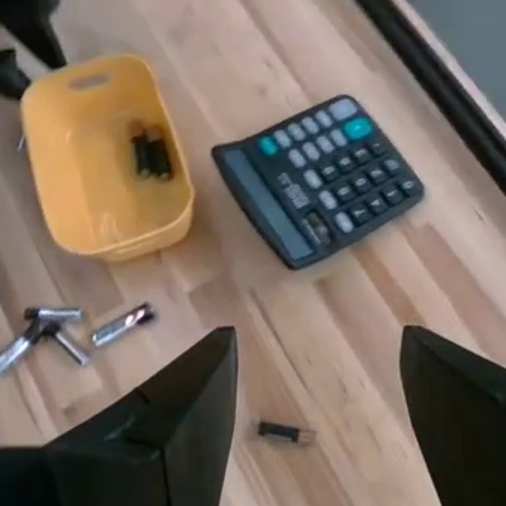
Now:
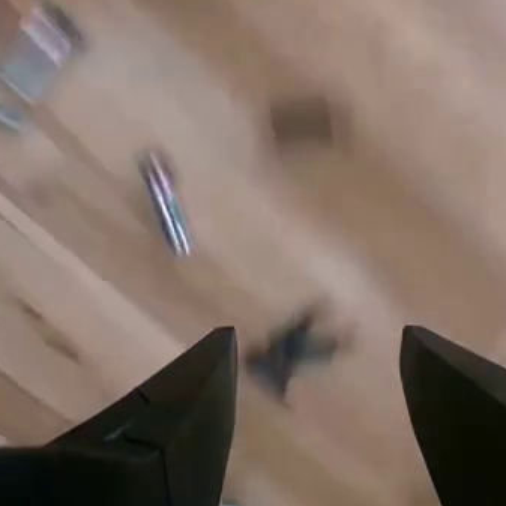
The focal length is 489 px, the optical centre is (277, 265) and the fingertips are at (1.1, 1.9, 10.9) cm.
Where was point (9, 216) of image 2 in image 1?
[40, 422]
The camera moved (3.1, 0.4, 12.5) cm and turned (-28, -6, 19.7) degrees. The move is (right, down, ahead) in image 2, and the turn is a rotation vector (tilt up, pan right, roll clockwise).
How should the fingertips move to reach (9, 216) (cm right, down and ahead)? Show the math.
Same point in image 1: (40, 422)
Lens distortion: small
Without the rotation = (40, 422) rotated by (28, 6, -19.7) degrees = (133, 236)
Shift in x = 133 - 9 = 124 px
Pixels from centre = 133 - 277 = -144 px
Depth = (focal length * move right - pixels from centre * move ahead) / shift = (489 * 3.1 - (-144) * 12.5) / 124 = (1515.9 - (-1800)) / 124 = 3315.9 / 124 = 26.7 cm
Right of the camera = (x - centre x) * depth / focal length = (9 - 277) * 26.7 / 489 = -14.6 cm
Down from the camera = (y - centre y) * depth / focal length = (216 - 265) * 26.7 / 489 = -2.7 cm
Offset = (right, down, depth) - fingertips = (-14.6, -2.7, 26.7) - (1.1, 1.9, 10.9) = (-15.7, -4.6, 15.8) cm
Between the fingers? no
